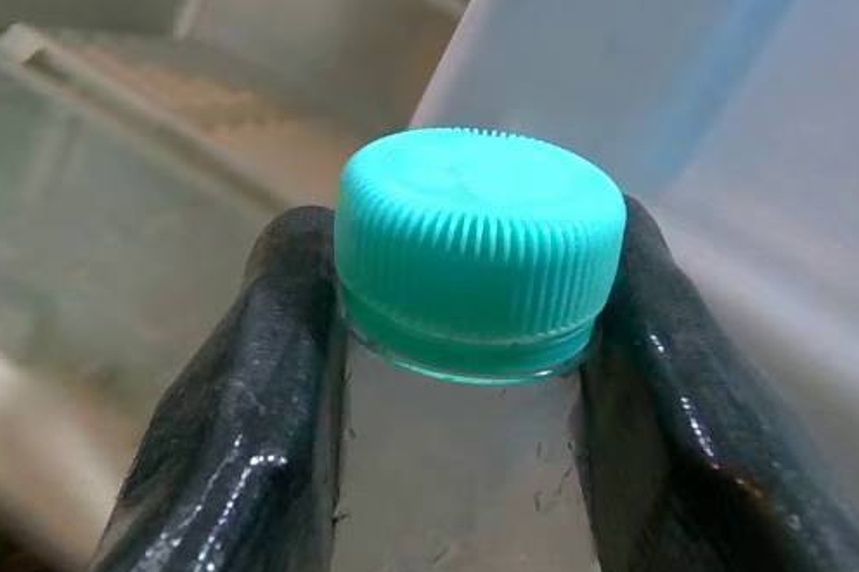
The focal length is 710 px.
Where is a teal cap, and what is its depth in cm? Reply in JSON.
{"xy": [477, 248], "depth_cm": 6.3}
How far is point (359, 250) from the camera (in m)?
0.070
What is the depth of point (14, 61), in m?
0.492
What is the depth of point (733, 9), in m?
0.187
